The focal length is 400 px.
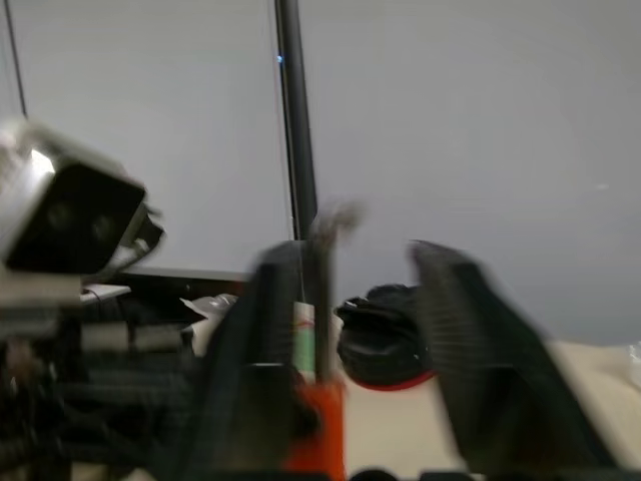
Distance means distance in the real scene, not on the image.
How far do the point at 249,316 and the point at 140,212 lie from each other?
101 mm

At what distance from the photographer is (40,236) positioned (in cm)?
11.7

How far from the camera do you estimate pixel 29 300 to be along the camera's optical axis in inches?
4.84

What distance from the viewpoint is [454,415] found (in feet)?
0.249

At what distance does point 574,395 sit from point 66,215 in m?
0.140

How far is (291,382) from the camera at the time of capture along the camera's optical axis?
0.221ft

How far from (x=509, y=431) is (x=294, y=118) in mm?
896

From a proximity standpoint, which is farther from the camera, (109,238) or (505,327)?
(109,238)

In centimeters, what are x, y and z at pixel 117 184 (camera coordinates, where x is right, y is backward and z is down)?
(-7.2, -14.2, -2.0)

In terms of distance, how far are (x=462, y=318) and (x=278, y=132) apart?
0.919 m

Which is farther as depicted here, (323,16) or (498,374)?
(323,16)

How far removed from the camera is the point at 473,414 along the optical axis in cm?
7.0

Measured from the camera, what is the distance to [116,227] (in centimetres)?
13.9

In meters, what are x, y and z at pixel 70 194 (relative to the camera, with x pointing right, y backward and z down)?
(-0.081, -0.130, -0.015)

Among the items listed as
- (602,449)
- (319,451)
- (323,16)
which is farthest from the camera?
(323,16)

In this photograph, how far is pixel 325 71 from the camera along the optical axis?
856mm

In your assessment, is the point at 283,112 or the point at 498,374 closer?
the point at 498,374

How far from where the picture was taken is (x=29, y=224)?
12.8 centimetres

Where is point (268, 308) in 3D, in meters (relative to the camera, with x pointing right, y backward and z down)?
(-0.009, -0.074, 0.013)

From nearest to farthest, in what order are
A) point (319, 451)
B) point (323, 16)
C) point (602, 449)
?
point (602, 449)
point (319, 451)
point (323, 16)

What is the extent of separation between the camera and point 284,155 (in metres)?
0.955

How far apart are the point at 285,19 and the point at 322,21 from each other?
8.6 centimetres
